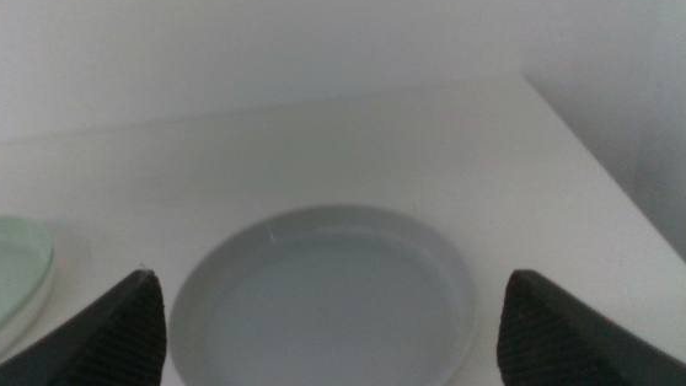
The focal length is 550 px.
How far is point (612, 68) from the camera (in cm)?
61.8
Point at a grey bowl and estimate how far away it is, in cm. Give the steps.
Position in the image: (327, 301)
Opposite edges: (178, 295), (476, 295)
Apparent span = 476 - 178 = 298 px
True span: about 18.3 cm
Depth = focal length * true span / apparent span = 550 * 18.3 / 298 = 33.8 cm
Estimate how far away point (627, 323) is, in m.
0.308
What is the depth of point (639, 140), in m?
0.654
